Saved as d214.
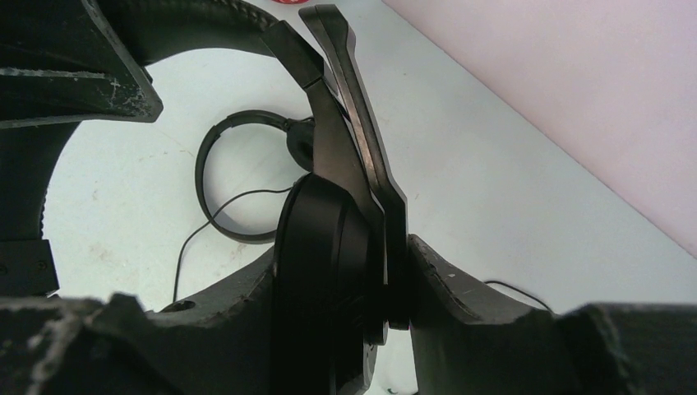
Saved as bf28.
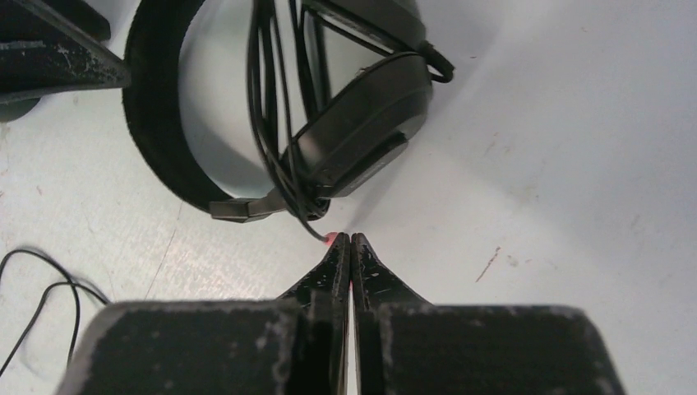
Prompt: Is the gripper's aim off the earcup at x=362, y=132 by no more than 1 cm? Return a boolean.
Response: false

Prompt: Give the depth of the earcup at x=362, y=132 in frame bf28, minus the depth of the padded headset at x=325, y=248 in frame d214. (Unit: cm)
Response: 5.5 cm

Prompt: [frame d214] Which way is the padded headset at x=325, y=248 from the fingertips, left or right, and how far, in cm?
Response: 0.7 cm to the left

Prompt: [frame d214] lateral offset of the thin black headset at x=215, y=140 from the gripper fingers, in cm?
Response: 16.8 cm to the left

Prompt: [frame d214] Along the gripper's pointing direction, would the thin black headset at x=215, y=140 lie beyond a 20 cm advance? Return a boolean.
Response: true

